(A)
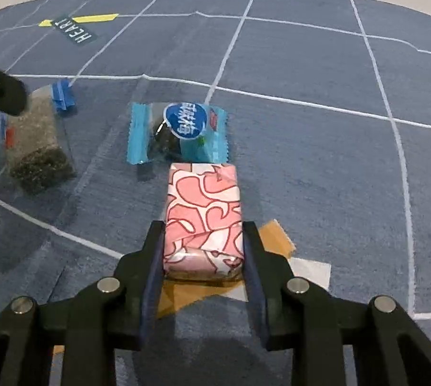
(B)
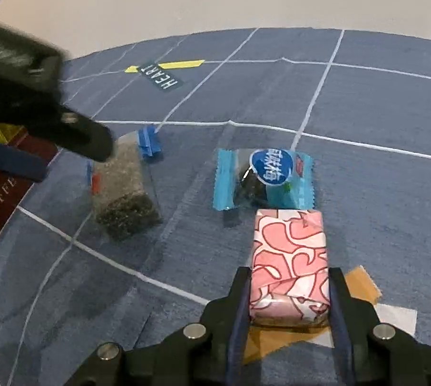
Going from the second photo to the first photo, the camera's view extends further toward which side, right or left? right
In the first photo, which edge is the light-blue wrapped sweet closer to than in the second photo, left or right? left
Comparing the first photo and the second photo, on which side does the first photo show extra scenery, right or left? right
